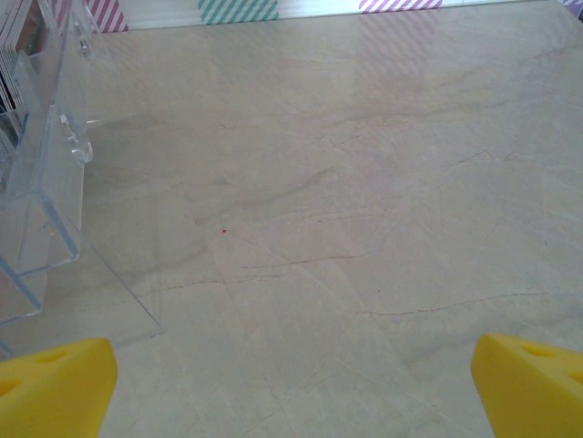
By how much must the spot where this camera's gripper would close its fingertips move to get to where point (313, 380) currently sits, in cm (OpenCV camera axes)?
(1.0, 3.4, 6.1)

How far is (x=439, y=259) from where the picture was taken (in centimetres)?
18.6

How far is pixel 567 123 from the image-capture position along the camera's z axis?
0.807ft

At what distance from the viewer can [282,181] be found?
0.761 feet

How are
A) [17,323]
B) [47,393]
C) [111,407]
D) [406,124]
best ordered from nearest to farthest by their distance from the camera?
1. [47,393]
2. [111,407]
3. [17,323]
4. [406,124]

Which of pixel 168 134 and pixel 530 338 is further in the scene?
pixel 168 134

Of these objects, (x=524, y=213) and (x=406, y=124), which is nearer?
(x=524, y=213)

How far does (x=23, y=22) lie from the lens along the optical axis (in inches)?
7.57

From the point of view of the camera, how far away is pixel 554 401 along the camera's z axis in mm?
66

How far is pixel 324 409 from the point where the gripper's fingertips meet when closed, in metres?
0.070

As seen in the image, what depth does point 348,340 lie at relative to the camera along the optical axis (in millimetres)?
164

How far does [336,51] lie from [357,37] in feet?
0.115

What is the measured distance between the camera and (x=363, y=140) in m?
0.251

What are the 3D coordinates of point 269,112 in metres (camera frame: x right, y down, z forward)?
(-0.014, -0.084, 0.281)

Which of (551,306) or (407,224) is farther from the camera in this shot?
(407,224)

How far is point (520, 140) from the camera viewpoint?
0.783 feet

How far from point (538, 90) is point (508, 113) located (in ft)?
0.139

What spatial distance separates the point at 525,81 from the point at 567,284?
0.613 ft

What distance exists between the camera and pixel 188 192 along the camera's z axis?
0.763ft

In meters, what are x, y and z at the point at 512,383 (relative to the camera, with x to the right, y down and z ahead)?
(0.050, 0.036, 0.078)

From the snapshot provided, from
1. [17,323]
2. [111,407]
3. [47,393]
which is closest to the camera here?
[47,393]

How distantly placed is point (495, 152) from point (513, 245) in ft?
0.245

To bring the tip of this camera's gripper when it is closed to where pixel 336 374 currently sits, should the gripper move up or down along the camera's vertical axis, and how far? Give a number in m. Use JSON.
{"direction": "down", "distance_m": 0.032}

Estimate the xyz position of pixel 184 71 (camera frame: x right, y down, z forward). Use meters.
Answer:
(-0.097, -0.140, 0.335)

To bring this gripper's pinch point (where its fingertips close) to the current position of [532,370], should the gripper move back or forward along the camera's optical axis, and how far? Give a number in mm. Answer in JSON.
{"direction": "back", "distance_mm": 21}

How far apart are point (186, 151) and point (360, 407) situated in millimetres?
198

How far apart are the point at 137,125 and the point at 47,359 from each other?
24.2cm
